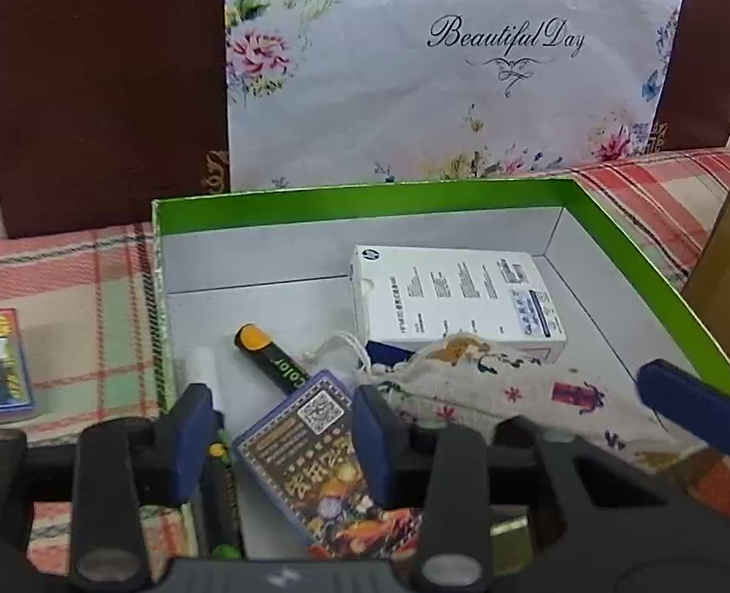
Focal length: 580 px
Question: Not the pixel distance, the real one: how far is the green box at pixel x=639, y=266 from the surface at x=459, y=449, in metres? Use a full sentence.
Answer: The distance separating the green box at pixel x=639, y=266 and the surface at x=459, y=449 is roughly 0.281 m.

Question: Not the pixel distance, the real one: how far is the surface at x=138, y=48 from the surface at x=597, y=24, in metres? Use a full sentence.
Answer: The distance separating the surface at x=138, y=48 and the surface at x=597, y=24 is roughly 0.394 m.

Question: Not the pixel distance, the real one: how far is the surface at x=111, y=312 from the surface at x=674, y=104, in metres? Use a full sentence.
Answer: The distance separating the surface at x=111, y=312 and the surface at x=674, y=104 is roughly 0.618 m.

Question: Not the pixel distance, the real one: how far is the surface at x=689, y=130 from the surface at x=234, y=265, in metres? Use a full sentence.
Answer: The distance separating the surface at x=689, y=130 and the surface at x=234, y=265 is roughly 0.590 m.

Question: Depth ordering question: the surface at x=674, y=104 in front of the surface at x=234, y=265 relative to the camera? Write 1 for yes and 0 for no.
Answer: 0

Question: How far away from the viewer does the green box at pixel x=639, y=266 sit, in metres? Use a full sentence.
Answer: The green box at pixel x=639, y=266 sits 0.329 m from the camera.

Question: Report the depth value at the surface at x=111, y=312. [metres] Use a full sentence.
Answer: The surface at x=111, y=312 has a depth from the camera of 0.320 m.

